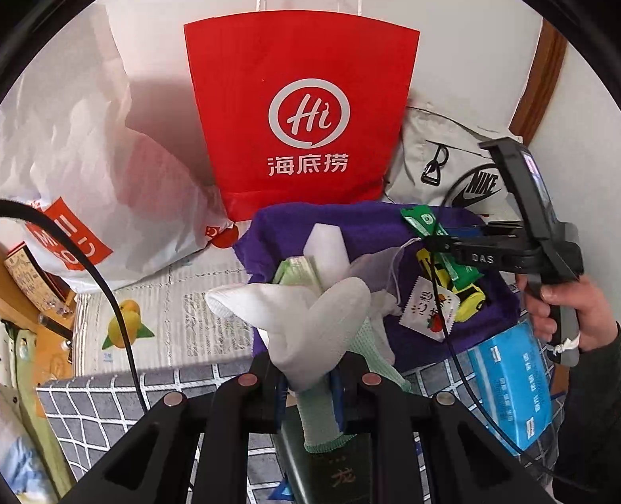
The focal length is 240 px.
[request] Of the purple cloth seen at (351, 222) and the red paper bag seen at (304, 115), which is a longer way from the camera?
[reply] the purple cloth
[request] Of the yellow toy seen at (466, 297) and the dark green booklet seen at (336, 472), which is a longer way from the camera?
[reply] the yellow toy
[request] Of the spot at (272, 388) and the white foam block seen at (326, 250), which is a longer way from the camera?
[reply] the white foam block seen at (326, 250)
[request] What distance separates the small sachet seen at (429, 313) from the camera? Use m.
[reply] 0.248 meters
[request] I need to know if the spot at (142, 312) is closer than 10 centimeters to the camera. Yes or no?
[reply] no
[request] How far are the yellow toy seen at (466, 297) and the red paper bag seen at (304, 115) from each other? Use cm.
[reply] 27.9 centimeters
